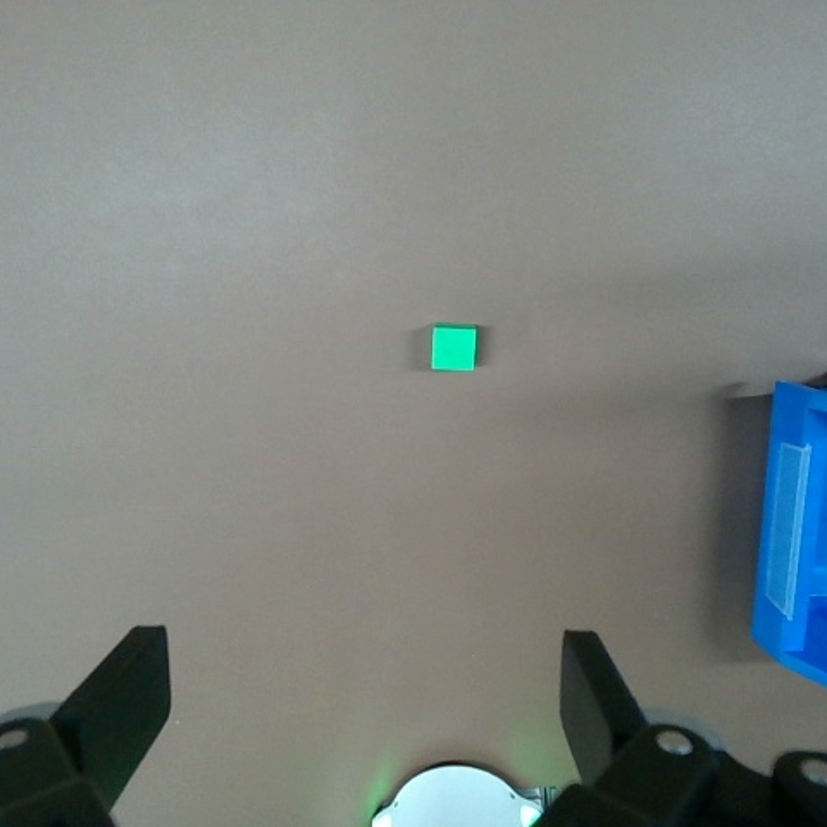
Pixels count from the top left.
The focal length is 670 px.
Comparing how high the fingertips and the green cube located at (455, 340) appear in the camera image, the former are lower.
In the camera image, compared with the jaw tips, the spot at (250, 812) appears lower.
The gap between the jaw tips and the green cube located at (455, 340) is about 17 in.
